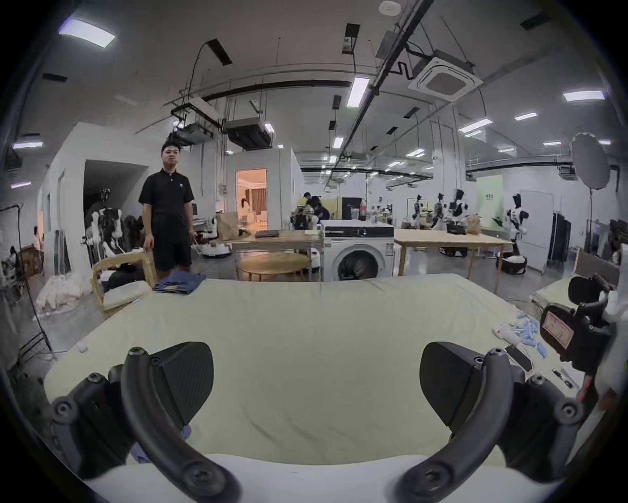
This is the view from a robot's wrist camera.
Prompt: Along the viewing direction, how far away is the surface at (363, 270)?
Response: About 156 centimeters

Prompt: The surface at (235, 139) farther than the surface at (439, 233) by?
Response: About 272 centimeters

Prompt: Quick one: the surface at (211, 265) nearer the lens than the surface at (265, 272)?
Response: No

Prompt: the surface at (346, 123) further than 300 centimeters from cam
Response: Yes

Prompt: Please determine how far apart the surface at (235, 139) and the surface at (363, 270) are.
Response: About 538 centimeters

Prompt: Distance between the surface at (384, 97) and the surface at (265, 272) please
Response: About 716 centimeters

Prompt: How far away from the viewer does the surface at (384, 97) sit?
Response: About 482 centimeters

